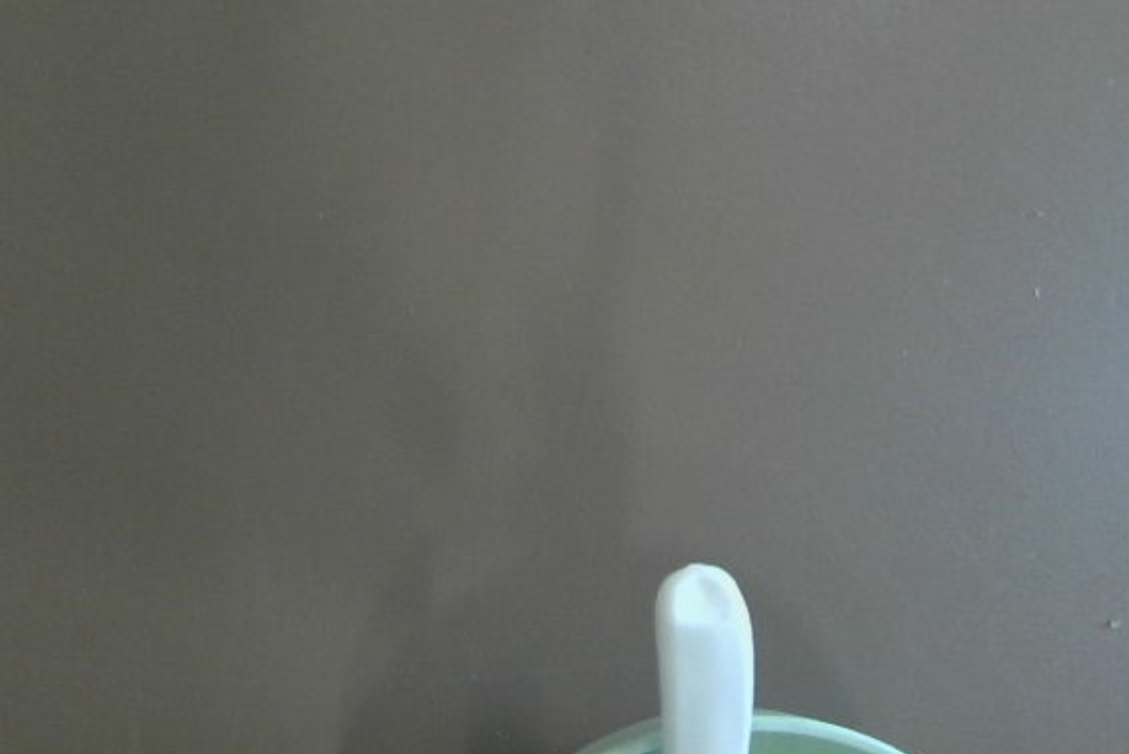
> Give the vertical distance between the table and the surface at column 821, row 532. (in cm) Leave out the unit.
0.0
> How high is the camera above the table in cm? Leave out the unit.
23.5
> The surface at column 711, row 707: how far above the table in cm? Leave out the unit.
2.3
